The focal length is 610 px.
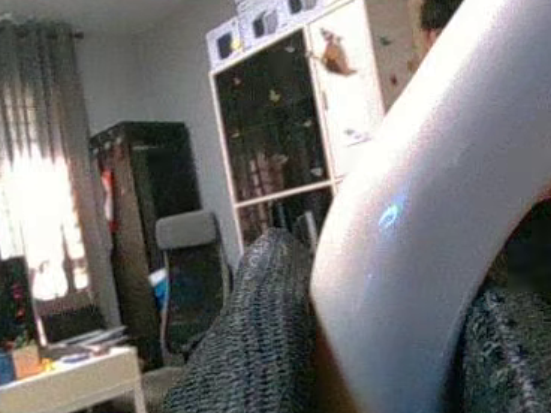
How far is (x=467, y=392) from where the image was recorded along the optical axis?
0.067m

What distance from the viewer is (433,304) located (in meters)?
0.073

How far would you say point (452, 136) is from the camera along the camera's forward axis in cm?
7.4

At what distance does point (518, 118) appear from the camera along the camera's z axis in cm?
7.4

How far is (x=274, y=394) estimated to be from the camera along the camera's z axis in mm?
60

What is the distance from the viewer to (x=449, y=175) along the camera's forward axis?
74 mm

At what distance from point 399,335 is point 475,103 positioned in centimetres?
3.1

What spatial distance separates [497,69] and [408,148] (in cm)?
1.5

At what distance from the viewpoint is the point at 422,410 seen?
0.073m

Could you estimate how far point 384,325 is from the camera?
2.87 inches

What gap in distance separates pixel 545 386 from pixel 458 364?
1.5 centimetres

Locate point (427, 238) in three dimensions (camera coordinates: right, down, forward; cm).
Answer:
(1.9, 0.4, 7.3)

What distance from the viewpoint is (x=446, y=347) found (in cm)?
7.2

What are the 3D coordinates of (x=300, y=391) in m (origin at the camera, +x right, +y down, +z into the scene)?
(0.003, 0.019, 0.062)

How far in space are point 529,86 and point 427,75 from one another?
1.4 centimetres

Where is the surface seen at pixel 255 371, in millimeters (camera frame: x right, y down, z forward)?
(-2, 17, 63)
